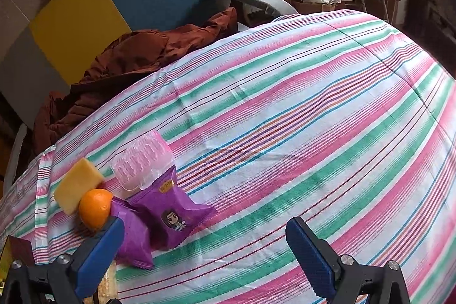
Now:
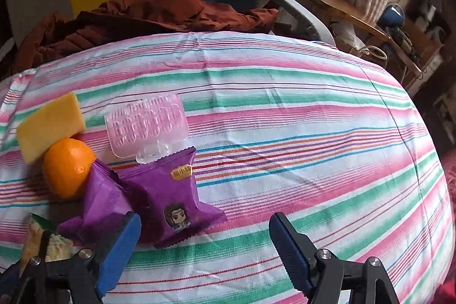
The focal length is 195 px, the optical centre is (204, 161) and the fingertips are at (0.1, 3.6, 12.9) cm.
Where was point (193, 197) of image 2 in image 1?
[179, 201]
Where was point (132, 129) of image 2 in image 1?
[131, 168]
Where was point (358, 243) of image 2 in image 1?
[364, 196]
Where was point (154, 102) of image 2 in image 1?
[140, 142]
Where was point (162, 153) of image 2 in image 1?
[155, 177]
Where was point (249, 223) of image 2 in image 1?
[239, 209]
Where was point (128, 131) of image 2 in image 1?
[129, 170]
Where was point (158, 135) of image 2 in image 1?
[150, 165]
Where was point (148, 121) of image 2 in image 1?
[140, 158]
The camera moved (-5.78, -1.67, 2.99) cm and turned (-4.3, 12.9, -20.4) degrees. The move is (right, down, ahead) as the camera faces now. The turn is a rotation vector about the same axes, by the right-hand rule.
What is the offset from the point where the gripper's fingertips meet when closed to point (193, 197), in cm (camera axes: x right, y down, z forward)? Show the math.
Match in image 1: (179, 201)
Lens distortion: small
Without the rotation = (179, 201) rotated by (4.3, -12.9, 20.4) degrees = (123, 168)
Shift in x = 123 - 193 = -70 px
Pixels from centre = 123 - 204 = -81 px
Depth = (focal length · move right - pixels from centre · move ahead) / shift = (195 · (-5.78) - (-81) · 2.99) / (-70) = (-1127.1 - (-242.19)) / (-70) = -884.91 / (-70) = 12.6 cm
Right of the camera = (x - centre x) · depth / focal length = (193 - 204) · 12.6 / 195 = -0.7 cm
Down from the camera = (y - centre y) · depth / focal length = (197 - 161) · 12.6 / 195 = 2.3 cm
Offset = (right, down, depth) - fingertips = (-0.7, 2.3, 12.6) - (0.1, 3.6, 12.9) = (-0.8, -1.3, -0.3) cm
Between the fingers? maybe
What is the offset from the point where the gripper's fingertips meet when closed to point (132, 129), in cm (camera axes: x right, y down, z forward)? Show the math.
Match in image 1: (131, 168)
Lens distortion: small
Without the rotation = (131, 168) rotated by (4.3, -12.9, 20.4) degrees = (81, 116)
Shift in x = 81 - 132 = -51 px
Pixels from centre = 81 - 204 = -123 px
Depth = (focal length · move right - pixels from centre · move ahead) / shift = (195 · (-5.78) - (-123) · 2.99) / (-51) = (-1127.1 - (-367.77)) / (-51) = -759.33 / (-51) = 14.9 cm
Right of the camera ≈ -5.9 cm
Down from the camera ≈ -2.5 cm
Offset = (right, down, depth) - fingertips = (-5.9, -2.5, 14.9) - (0.1, 3.6, 12.9) = (-6.0, -6.1, 2.0) cm
Between the fingers? no
